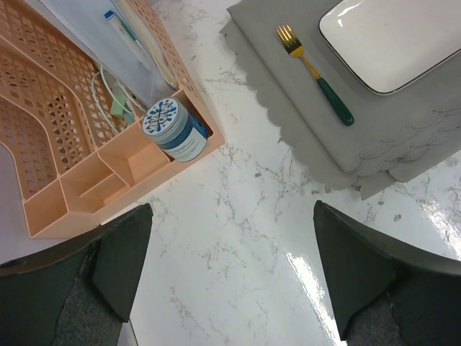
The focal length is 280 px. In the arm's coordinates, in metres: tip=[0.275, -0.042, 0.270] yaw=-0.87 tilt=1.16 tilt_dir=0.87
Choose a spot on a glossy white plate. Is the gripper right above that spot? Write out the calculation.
Glossy white plate: pixel (390, 41)
Going straight down, the gripper lands at: (301, 231)
Error right in the image: about 0.136 m
Error up in the image: about 0.243 m
Image right, in the arm's axes = (cos(yaw), sin(yaw)) = (cos(-0.87), sin(-0.87)) = (0.645, -0.764)
Image up, in the arm's axes = (-sin(yaw), cos(yaw)) = (0.764, 0.645)
Move = error right * image right + error up * image up = 0.136 * (0.645, -0.764) + 0.243 * (0.764, 0.645) = (0.273, 0.053) m
Target = tip + move = (0.275, -0.042) + (0.273, 0.053) = (0.548, 0.011) m
Distance to move = sqrt(0.273^2 + 0.053^2) = 0.278 m
Lined up (within 0.02 m)? 0.278 >= 0.02, so no
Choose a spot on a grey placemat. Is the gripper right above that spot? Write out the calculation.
Grey placemat: pixel (387, 120)
Going straight down, the gripper lands at: (301, 231)
Error right in the image: about 0.121 m
Error up in the image: about 0.137 m
Image right, in the arm's axes = (cos(yaw), sin(yaw)) = (cos(-0.87), sin(-0.87)) = (0.645, -0.764)
Image up, in the arm's axes = (-sin(yaw), cos(yaw)) = (0.764, 0.645)
Move = error right * image right + error up * image up = 0.121 * (0.645, -0.764) + 0.137 * (0.764, 0.645) = (0.183, -0.004) m
Target = tip + move = (0.275, -0.042) + (0.183, -0.004) = (0.458, -0.046) m
Distance to move = sqrt(0.183^2 + (-0.004)^2) = 0.183 m
Lined up (within 0.02 m)? 0.183 >= 0.02, so no
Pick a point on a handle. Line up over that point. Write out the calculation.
Handle: pixel (341, 111)
Going straight down, the gripper lands at: (301, 231)
Error right in the image: about 0.066 m
Error up in the image: about 0.157 m
Image right, in the arm's axes = (cos(yaw), sin(yaw)) = (cos(-0.87), sin(-0.87)) = (0.645, -0.764)
Image up, in the arm's axes = (-sin(yaw), cos(yaw)) = (0.764, 0.645)
Move = error right * image right + error up * image up = 0.066 * (0.645, -0.764) + 0.157 * (0.764, 0.645) = (0.163, 0.051) m
Target = tip + move = (0.275, -0.042) + (0.163, 0.051) = (0.438, 0.009) m
Distance to move = sqrt(0.163^2 + 0.051^2) = 0.171 m
Lined up before the move (within 0.02 m)? 0.171 >= 0.02, so no
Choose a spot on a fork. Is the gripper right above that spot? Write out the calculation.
Fork: pixel (290, 41)
Going straight down, the gripper lands at: (301, 231)
Error right in the image: about 0.005 m (as if seen from straight overhead; perspective puts the point's pixel left of the landing spot)
Error up in the image: about 0.281 m
Image right, in the arm's axes = (cos(yaw), sin(yaw)) = (cos(-0.87), sin(-0.87)) = (0.645, -0.764)
Image up, in the arm's axes = (-sin(yaw), cos(yaw)) = (0.764, 0.645)
Move = error right * image right + error up * image up = 0.005 * (0.645, -0.764) + 0.281 * (0.764, 0.645) = (0.218, 0.177) m
Target = tip + move = (0.275, -0.042) + (0.218, 0.177) = (0.493, 0.135) m
Distance to move = sqrt(0.218^2 + 0.177^2) = 0.281 m
Lined up (within 0.02 m)? 0.281 >= 0.02, so no
